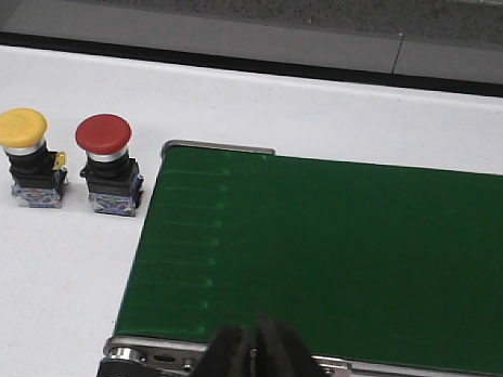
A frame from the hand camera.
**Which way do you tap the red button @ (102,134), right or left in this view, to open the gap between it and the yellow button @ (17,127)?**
right

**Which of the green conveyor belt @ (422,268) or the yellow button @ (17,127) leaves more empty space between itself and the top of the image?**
the green conveyor belt

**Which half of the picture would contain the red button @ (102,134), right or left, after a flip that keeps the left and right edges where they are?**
left

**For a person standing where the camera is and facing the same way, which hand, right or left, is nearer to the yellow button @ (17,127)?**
left

